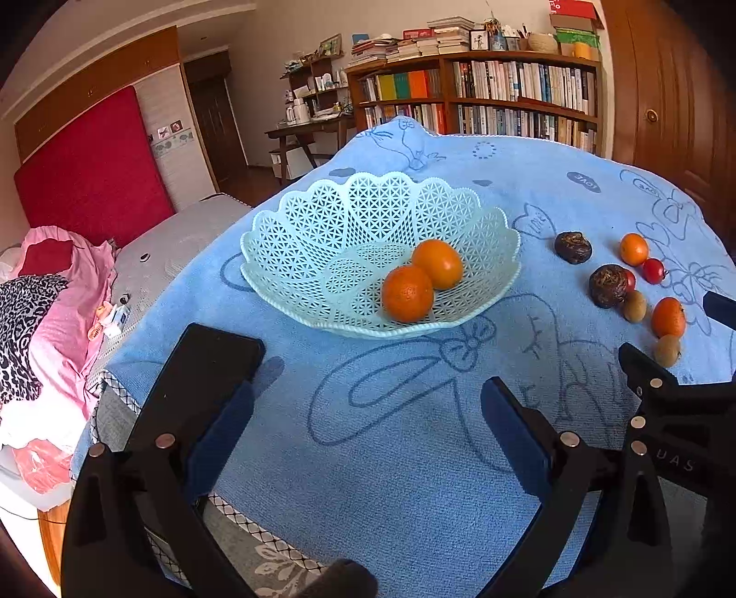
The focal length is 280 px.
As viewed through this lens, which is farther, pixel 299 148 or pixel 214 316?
pixel 299 148

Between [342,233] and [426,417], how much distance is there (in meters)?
0.199

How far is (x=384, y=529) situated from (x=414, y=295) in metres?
0.142

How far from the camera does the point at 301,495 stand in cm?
12.4

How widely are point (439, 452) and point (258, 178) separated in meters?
4.305

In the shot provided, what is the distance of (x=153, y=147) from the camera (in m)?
2.245

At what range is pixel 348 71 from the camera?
4.884 feet

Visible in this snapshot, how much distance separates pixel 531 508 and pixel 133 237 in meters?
3.427

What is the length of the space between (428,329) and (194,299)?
19.6 cm

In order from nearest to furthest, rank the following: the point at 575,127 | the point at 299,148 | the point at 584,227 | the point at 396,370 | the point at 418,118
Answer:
1. the point at 396,370
2. the point at 584,227
3. the point at 575,127
4. the point at 418,118
5. the point at 299,148

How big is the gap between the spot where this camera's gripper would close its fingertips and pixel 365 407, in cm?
4.2

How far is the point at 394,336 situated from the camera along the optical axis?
137mm

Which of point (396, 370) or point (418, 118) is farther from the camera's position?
point (418, 118)

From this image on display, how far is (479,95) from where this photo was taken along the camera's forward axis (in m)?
1.082

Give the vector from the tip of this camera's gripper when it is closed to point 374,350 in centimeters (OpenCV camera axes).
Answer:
(0.7, -0.1, 5.9)

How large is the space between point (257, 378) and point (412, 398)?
0.350 feet

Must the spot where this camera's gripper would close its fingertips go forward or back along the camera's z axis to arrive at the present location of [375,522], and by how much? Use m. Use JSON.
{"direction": "back", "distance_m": 0.021}

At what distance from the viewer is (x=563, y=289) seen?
20.5 centimetres

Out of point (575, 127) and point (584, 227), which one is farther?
point (575, 127)

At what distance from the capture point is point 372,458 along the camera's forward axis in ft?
0.452

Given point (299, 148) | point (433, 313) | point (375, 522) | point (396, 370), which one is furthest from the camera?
point (299, 148)

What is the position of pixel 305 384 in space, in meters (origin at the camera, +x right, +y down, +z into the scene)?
(-0.038, 0.054, 0.176)

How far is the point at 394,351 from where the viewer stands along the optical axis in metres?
0.188

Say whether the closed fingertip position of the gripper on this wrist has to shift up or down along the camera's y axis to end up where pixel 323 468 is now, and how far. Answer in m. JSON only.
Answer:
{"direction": "down", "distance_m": 0.057}

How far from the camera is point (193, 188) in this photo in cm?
281.2

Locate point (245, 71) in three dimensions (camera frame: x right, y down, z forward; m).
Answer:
(-1.854, -3.565, 3.016)

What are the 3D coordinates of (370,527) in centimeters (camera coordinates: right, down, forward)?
(0.3, 11.3, 10.8)
